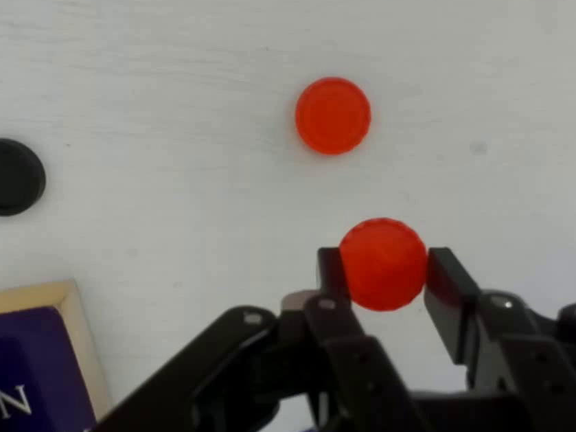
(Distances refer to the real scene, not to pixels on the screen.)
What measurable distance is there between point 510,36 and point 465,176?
61 mm

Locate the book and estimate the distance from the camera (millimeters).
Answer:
(36, 359), 205 millimeters

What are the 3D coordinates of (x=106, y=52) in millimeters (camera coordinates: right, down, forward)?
(-71, -64, 199)

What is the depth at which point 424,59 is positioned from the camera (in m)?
0.209

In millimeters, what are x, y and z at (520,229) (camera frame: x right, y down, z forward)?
(109, 6, 234)

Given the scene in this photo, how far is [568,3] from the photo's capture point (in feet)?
0.681

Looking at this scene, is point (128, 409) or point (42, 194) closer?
point (128, 409)

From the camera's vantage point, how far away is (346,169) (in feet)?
0.721

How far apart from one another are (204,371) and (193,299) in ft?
0.440

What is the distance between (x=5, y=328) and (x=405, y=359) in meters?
0.178

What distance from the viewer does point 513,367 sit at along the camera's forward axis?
9.4cm

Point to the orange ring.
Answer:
[384,259]

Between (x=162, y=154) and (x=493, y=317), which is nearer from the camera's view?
(x=493, y=317)

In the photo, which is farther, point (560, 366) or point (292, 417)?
point (292, 417)

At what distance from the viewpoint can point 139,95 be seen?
0.205 meters

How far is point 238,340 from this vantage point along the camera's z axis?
0.110 metres

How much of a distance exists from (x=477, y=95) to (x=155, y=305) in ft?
0.558

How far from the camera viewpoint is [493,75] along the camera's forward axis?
21.3 centimetres

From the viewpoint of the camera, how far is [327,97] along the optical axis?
206 millimetres
